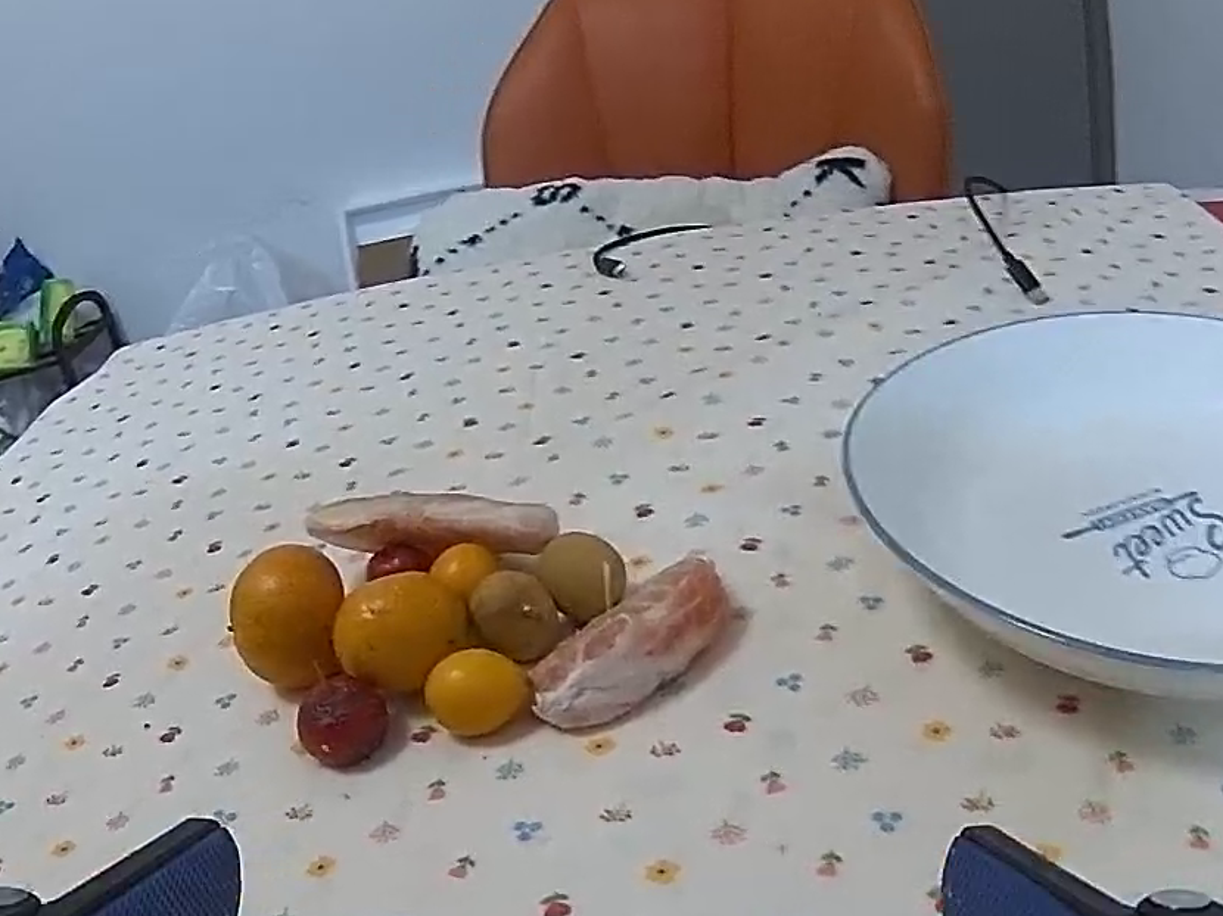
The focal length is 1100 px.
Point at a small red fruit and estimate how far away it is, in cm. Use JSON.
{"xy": [342, 720], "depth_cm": 30.0}
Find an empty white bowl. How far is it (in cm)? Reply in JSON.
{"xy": [1167, 495], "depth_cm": 32.9}
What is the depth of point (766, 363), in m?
0.472
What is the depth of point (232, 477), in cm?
49.0
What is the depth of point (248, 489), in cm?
47.4
